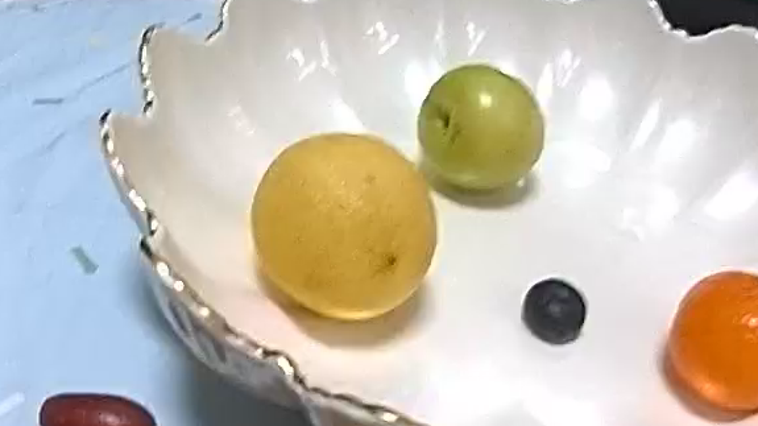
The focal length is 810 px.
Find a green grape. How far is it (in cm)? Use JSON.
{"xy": [480, 121], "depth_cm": 28.1}
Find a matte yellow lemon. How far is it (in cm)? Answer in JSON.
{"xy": [340, 216], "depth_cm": 22.3}
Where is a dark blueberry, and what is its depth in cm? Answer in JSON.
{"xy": [554, 305], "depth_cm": 24.4}
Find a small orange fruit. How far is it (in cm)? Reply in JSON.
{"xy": [736, 342], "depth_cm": 20.6}
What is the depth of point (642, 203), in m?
0.31
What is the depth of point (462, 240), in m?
0.29
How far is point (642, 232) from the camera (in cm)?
29.5
